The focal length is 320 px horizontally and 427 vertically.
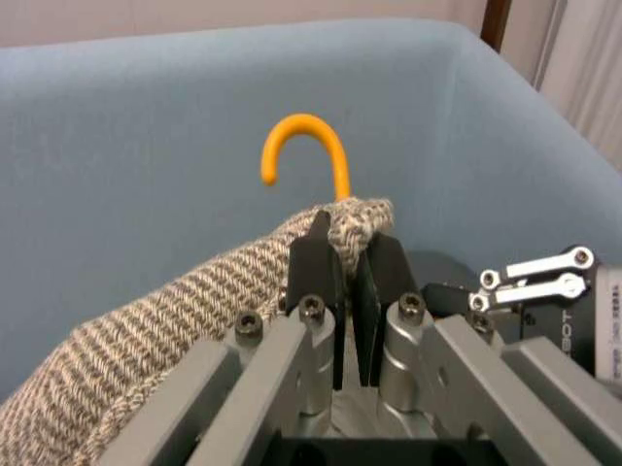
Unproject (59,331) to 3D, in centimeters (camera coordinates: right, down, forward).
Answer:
(-39.8, 11.6, 49.8)

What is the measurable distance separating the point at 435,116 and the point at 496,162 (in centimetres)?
14.8

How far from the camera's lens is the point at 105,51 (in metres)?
0.435

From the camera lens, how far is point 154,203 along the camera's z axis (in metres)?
0.493

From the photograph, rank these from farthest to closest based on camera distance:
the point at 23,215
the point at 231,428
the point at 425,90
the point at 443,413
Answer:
the point at 425,90, the point at 23,215, the point at 443,413, the point at 231,428

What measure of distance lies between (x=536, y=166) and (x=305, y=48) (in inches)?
15.56

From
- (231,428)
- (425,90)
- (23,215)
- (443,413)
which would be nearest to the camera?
(231,428)

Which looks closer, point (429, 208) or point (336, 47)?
point (336, 47)

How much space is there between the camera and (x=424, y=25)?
60.8cm

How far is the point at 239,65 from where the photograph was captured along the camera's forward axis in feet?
1.601

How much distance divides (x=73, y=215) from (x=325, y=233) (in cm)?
47.6

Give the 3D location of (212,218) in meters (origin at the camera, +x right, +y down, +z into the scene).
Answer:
(-0.166, -0.021, 0.543)

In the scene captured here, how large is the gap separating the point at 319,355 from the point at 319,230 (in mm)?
48

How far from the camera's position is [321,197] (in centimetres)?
61.7

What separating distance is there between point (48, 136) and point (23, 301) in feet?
0.639

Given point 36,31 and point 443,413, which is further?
point 36,31

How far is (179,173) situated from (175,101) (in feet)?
0.268

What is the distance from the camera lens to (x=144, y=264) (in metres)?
0.520

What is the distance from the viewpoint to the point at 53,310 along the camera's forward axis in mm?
484

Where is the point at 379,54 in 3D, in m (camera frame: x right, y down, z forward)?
(0.130, -0.246, 0.570)

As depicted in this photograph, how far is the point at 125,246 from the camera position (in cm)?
49.7

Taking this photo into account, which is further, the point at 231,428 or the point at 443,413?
the point at 443,413

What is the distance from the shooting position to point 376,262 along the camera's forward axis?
111 mm
